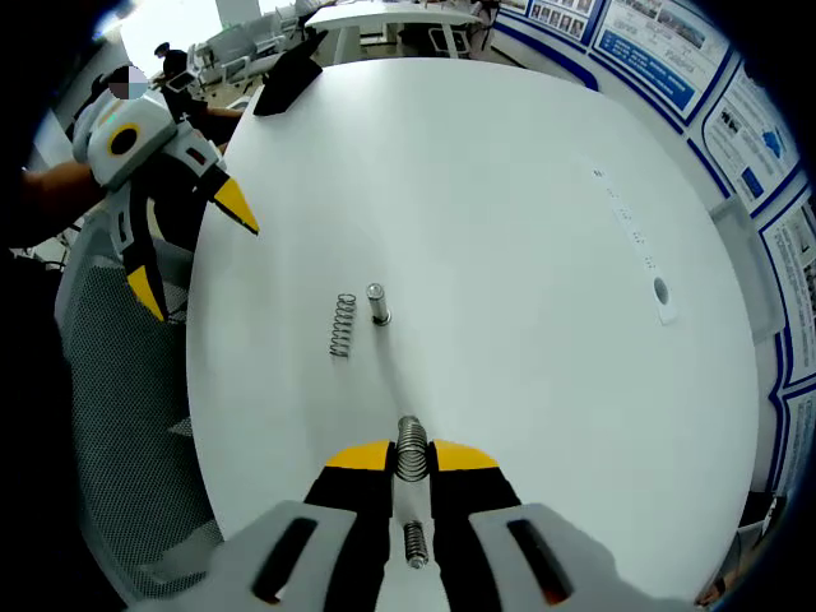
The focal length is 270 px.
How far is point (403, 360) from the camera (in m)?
0.217
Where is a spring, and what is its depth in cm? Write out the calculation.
Location: (347, 302)
Opposite edges: (338, 356), (347, 293)
Span in pixels = sqrt((347 - 338)**2 + (356 - 293)**2) = 64 px
Physical span ~ 5.6 cm
Distance = focal length * physical span / span in pixels = 270 * 5.6 / 64 = 23.6 cm
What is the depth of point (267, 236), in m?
0.249
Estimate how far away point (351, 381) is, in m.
0.210
